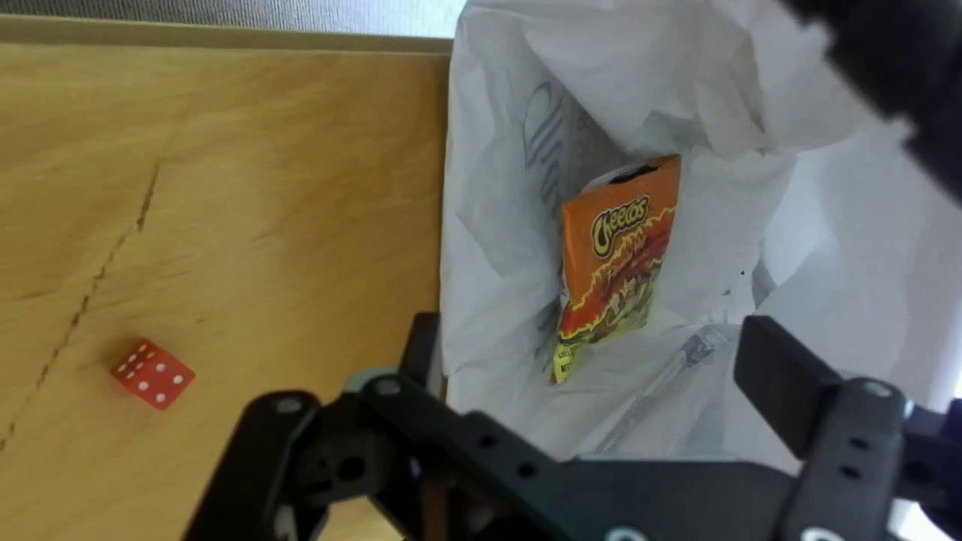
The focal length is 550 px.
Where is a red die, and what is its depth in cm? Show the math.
Location: (154, 373)
Endpoints: (128, 355), (178, 395)
Size in the image = √((178 - 128)² + (395 - 355)²) = 64 px
True size ≈ 2.0 cm
Distance = focal length · true size / size in the image = 550 · 2.0 / 64 = 17.2 cm
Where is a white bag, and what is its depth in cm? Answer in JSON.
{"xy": [488, 248], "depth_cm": 28.9}
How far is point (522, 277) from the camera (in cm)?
30.2
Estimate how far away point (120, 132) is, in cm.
16.3
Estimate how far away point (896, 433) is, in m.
0.094
